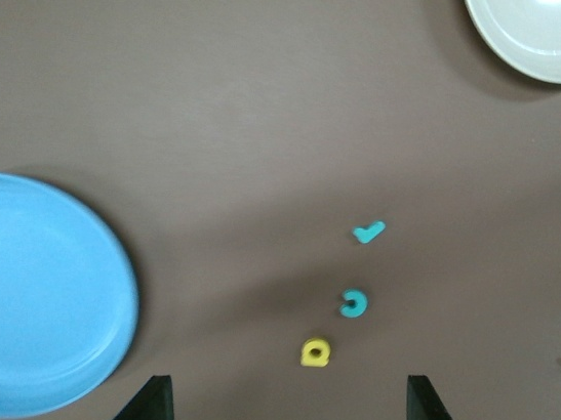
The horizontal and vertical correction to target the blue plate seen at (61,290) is 7.9 inches to the left and 0.1 inches up.
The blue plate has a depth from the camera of 12.8 inches.
